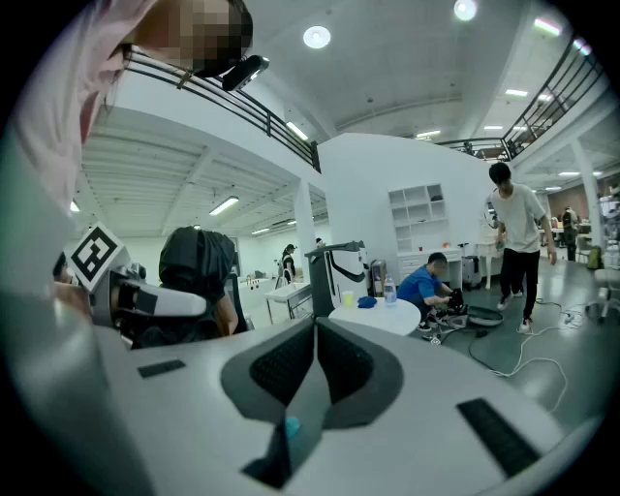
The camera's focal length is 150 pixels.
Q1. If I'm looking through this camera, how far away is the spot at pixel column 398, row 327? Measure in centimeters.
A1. 54.3cm

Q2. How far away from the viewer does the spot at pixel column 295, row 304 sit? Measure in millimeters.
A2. 1985mm

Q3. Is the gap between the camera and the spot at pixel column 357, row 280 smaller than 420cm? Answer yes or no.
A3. yes

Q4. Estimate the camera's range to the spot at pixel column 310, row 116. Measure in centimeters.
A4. 362.3cm

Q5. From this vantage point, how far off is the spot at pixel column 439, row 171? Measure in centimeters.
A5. 202.0cm

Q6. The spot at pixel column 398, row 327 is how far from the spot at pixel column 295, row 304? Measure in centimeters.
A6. 163.7cm

